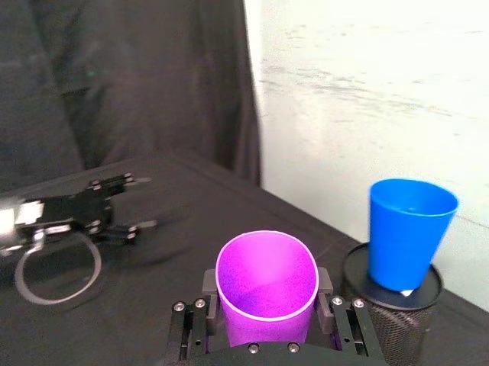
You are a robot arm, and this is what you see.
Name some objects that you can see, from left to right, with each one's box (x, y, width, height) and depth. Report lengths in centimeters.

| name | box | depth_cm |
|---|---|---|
| black mesh container | [341, 244, 101, 122] | 24.2 |
| blue cup | [369, 178, 89, 114] | 21.2 |

